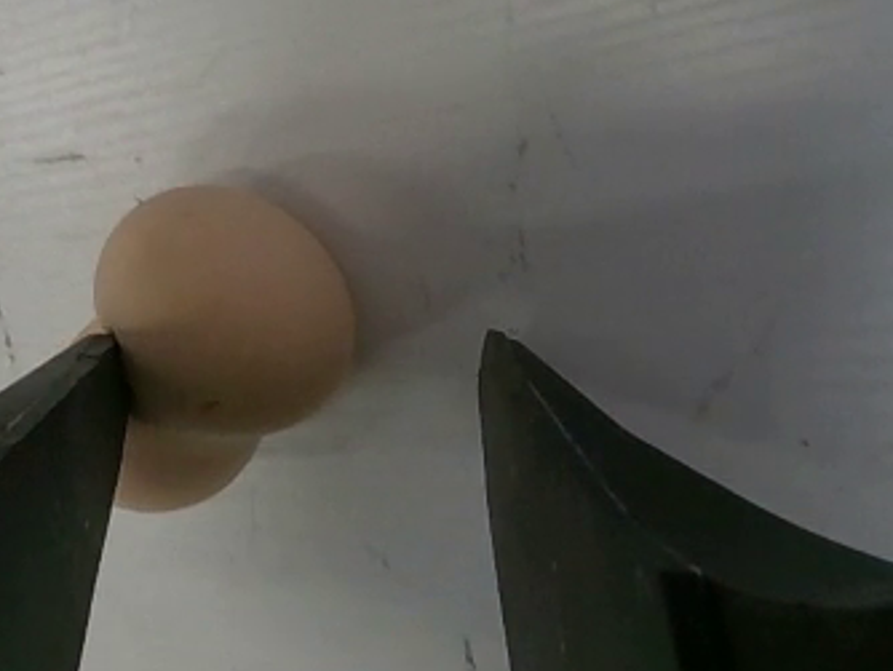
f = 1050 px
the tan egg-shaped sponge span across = 3.7 cm
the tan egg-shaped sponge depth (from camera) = 14.5 cm
